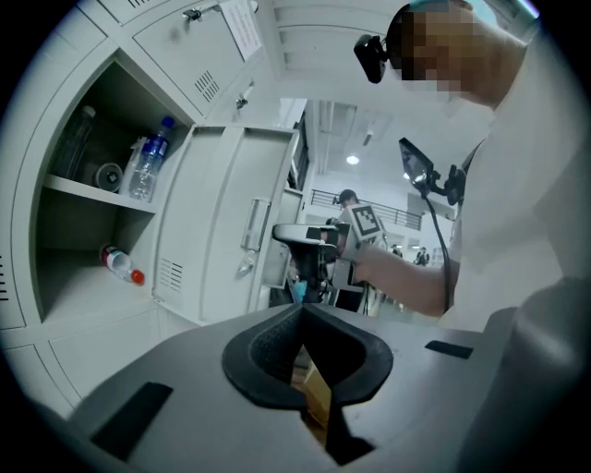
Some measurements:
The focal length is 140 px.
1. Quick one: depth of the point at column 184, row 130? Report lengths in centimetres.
~26.2 cm
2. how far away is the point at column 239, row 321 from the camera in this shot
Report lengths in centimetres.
~7.4 cm
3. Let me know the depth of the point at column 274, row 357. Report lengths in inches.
~2.6 in
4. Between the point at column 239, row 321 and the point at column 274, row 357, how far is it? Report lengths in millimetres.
~31 mm
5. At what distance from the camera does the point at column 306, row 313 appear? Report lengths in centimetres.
~9.5 cm
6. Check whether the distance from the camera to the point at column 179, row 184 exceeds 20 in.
no
